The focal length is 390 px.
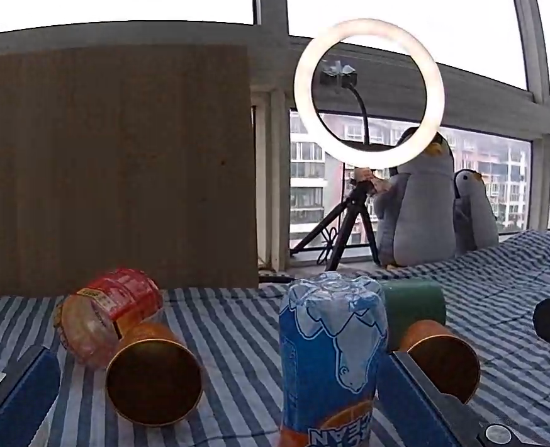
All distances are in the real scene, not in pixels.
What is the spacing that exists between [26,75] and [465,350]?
2.237 feet

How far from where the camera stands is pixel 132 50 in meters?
0.555

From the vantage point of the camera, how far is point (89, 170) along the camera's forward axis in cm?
53.8

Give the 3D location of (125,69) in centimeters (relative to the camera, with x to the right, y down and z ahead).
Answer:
(-23.1, -24.9, 55.2)

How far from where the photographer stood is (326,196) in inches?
31.28

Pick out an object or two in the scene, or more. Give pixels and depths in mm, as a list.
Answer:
- red cup (107,322): 318 mm
- blue-and-orange printed cup (326,371): 199 mm
- wooden board (90,164): 539 mm

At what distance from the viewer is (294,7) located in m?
0.701

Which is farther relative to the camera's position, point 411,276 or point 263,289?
point 411,276

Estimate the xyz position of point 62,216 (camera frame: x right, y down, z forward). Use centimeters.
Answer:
(-32.0, -1.2, 52.5)

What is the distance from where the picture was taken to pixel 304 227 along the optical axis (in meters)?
0.776

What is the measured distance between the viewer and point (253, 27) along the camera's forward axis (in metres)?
0.648

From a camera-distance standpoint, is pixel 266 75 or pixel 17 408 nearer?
pixel 17 408

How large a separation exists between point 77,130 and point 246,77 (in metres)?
0.289

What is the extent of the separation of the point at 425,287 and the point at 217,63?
46.8cm

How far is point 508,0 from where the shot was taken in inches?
37.31

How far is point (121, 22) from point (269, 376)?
0.600 m

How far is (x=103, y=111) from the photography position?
54.3cm
